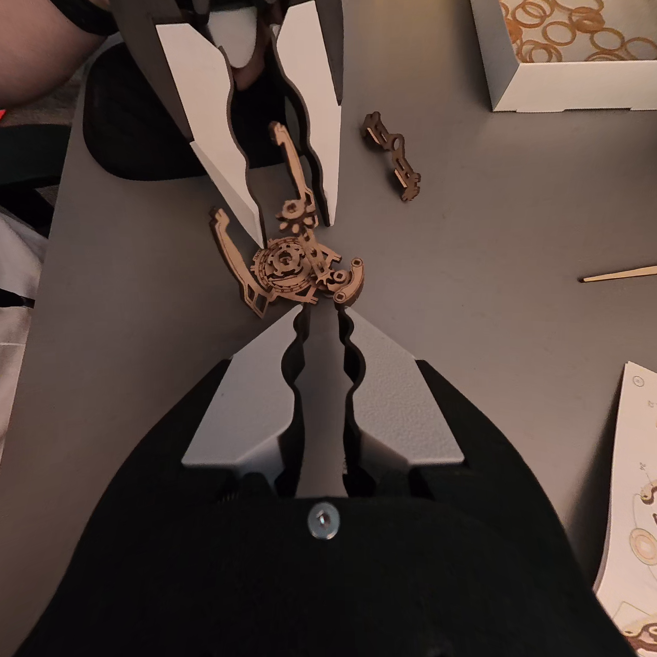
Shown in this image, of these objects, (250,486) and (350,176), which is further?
(350,176)

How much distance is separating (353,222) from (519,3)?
10.75 inches

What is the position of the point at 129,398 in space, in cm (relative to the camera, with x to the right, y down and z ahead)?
(-12.3, 4.3, 17.0)

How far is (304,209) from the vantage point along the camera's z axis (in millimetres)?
112

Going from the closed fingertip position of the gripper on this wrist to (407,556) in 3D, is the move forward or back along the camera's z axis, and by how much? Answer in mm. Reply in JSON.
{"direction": "back", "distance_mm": 107}

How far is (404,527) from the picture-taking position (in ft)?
0.161

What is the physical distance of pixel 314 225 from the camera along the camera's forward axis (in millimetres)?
122

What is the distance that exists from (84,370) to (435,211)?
0.259 m

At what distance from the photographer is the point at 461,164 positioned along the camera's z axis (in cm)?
21.1

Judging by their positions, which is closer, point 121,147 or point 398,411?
point 398,411

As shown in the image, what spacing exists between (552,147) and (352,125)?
15.7cm

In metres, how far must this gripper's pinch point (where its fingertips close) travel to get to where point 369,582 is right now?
0.122

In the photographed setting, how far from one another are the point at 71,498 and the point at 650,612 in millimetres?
302

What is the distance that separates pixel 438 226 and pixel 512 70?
123 mm

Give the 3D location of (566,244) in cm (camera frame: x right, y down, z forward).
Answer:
(16.8, -5.9, 19.4)

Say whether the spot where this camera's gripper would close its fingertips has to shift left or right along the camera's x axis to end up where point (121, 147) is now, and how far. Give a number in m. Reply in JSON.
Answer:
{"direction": "left", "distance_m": 0.146}

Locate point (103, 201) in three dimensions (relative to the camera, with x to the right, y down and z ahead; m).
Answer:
(-0.167, -0.094, 0.205)

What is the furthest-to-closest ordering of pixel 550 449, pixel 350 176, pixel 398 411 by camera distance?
pixel 350 176 > pixel 550 449 > pixel 398 411

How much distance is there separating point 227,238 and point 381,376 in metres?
0.083

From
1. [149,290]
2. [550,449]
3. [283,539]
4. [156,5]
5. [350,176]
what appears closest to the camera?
[283,539]

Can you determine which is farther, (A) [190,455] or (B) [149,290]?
(B) [149,290]

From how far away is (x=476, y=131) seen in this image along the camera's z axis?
0.718ft

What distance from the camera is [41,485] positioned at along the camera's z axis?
0.158 metres

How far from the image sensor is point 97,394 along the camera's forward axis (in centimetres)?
17.1

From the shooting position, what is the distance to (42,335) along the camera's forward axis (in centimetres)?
18.0

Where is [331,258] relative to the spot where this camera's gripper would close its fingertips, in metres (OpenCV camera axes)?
(0.004, -0.031, 0.019)

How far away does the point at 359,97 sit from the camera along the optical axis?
0.749 feet
